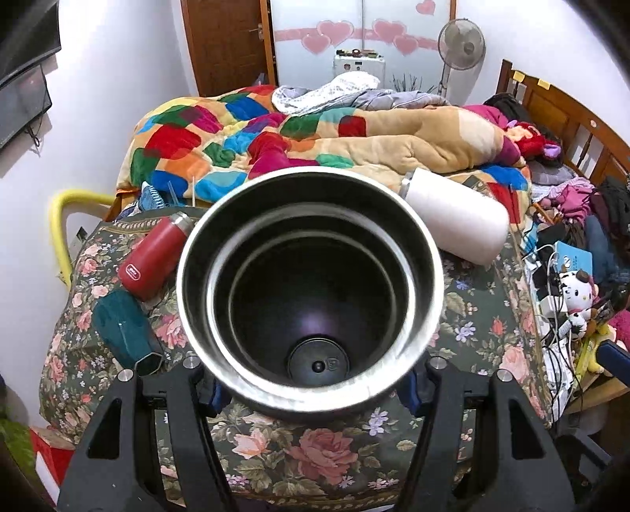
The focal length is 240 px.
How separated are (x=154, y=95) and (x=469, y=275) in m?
2.346

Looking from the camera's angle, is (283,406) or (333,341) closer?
(283,406)

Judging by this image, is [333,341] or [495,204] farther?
[495,204]

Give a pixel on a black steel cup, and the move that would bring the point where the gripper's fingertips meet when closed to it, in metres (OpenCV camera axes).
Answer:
(311, 292), offset (-0.002, -0.014, 0.004)

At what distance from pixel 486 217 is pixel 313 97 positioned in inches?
32.08

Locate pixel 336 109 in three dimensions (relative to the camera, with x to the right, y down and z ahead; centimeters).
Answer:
(6.3, -44.1, 64.4)

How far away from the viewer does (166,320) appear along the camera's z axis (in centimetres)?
25.0

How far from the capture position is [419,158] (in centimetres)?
51.8

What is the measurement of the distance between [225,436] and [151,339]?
5.01 inches

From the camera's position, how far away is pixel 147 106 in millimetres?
1308

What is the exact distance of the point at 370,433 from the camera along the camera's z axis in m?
0.174

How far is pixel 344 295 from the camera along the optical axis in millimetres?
131

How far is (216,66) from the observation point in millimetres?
1818

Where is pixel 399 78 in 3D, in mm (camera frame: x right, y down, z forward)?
(694, -1451, 1534)

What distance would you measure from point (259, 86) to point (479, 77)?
158.7 cm

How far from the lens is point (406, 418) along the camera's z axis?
178 millimetres

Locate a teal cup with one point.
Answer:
(126, 327)

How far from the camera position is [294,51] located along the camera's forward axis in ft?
4.589

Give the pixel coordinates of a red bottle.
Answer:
[154,256]
